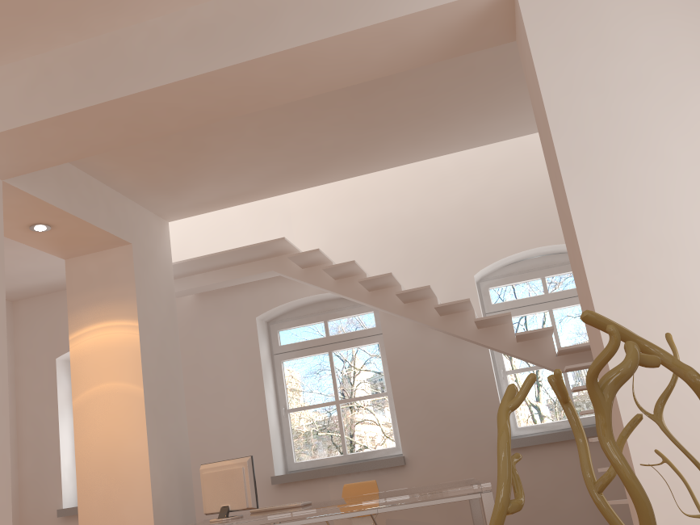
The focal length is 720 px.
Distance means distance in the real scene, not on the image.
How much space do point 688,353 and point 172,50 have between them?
281cm

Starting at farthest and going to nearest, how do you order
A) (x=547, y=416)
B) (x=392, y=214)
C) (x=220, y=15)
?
(x=547, y=416), (x=392, y=214), (x=220, y=15)

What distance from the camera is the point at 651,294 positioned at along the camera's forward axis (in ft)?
9.41

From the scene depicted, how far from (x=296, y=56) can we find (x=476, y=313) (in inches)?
157

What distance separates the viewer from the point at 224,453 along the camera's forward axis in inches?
285

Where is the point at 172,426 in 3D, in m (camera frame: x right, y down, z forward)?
(-1.46, 1.35, 5.84)

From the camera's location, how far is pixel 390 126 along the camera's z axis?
5427 millimetres

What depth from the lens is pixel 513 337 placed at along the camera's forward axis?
6166 millimetres

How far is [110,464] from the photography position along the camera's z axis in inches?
214

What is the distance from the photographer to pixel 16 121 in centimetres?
384

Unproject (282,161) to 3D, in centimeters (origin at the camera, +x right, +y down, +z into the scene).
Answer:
(-54, -81, 572)

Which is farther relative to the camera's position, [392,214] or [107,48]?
[392,214]

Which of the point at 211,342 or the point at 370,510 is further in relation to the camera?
the point at 211,342

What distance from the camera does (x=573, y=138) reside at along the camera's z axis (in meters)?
3.09

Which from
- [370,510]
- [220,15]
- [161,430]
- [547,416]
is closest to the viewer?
[220,15]

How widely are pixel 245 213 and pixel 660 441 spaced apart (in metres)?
5.71

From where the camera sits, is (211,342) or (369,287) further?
(211,342)

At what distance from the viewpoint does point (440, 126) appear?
18.3ft

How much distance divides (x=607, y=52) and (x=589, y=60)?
0.26 ft

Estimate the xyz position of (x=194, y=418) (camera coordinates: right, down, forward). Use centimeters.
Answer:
(-162, 163, 740)

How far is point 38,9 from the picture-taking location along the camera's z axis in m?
3.56

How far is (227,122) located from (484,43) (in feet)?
6.47

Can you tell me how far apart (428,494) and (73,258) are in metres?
3.46
